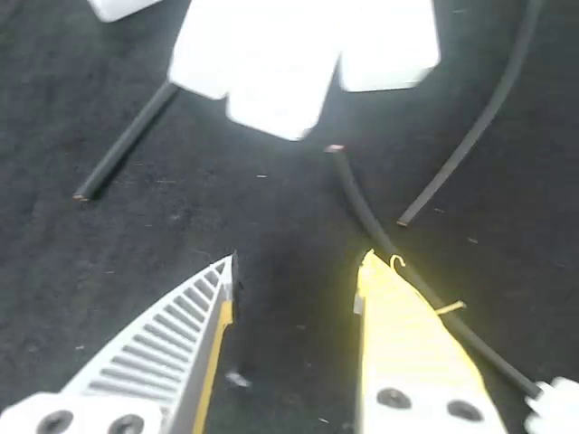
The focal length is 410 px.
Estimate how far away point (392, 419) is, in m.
0.071
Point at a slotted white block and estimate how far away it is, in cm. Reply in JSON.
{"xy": [391, 50], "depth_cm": 14.6}
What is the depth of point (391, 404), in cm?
7.7
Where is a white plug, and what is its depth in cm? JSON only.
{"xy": [555, 406], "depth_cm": 16.2}
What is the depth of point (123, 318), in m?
0.149
